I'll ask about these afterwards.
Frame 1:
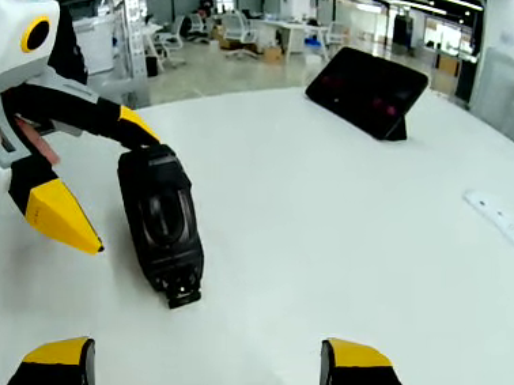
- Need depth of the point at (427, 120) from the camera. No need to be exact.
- Depth: 55 cm.
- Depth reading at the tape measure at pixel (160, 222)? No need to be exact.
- Maybe 17 cm.
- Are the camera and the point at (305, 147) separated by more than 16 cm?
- Yes.
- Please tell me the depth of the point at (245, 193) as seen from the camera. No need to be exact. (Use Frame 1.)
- Roughly 30 cm from the viewpoint.
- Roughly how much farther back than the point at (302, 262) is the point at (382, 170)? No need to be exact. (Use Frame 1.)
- Something like 12 cm.
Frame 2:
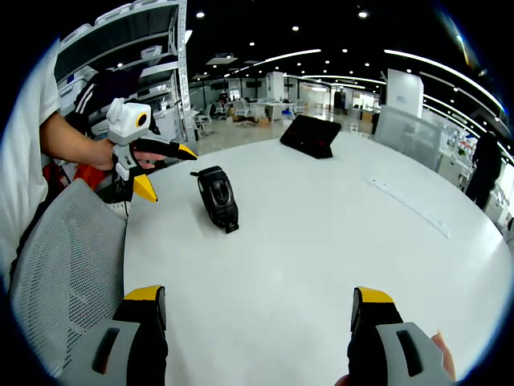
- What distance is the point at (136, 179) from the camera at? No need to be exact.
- Roughly 19 cm.
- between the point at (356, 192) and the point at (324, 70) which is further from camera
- The point at (324, 70) sits farther back.
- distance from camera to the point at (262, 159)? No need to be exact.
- About 50 cm.
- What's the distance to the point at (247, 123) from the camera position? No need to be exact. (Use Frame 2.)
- 429 cm.
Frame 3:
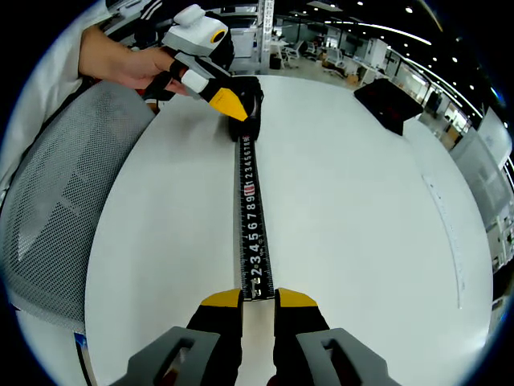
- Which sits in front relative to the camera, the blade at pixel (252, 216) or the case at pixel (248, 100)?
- The nearer one is the blade.
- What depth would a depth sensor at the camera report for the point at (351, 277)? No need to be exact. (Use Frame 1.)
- Estimated at 22 cm.
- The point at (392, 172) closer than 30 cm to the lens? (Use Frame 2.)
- No.
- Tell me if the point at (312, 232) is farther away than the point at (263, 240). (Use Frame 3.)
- Yes.
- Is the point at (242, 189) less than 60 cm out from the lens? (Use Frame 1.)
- Yes.
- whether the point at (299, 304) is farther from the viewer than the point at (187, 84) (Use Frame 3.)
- No.
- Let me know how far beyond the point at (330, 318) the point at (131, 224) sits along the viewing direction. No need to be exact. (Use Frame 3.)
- Roughly 4 cm farther from the camera.
